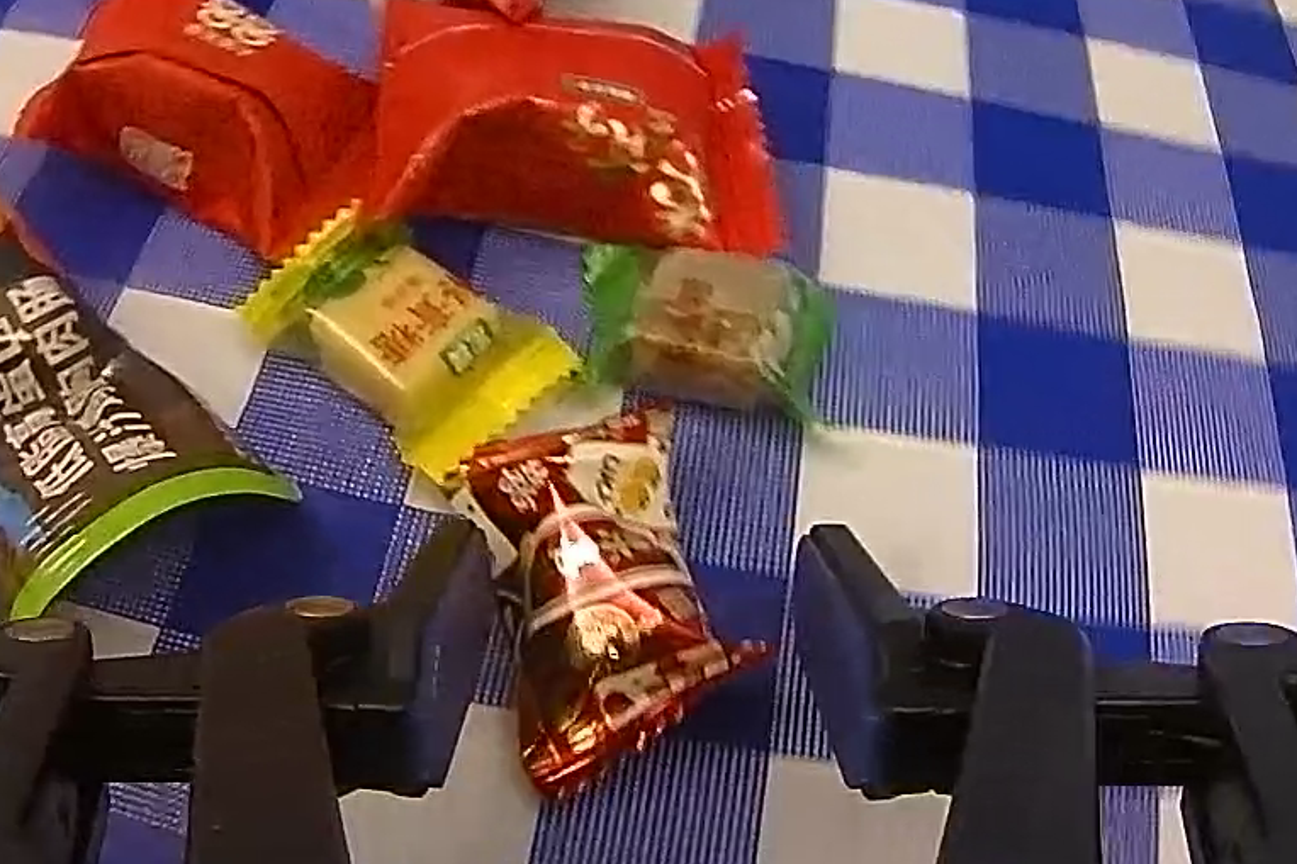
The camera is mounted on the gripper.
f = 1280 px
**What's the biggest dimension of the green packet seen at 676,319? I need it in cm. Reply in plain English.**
My estimate is 3.8 centimetres.

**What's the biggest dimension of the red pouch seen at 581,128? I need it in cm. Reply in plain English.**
My estimate is 6.3 centimetres.

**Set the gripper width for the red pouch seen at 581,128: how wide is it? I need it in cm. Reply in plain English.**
That'd be about 3.5 centimetres.

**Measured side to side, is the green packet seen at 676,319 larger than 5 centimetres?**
nope

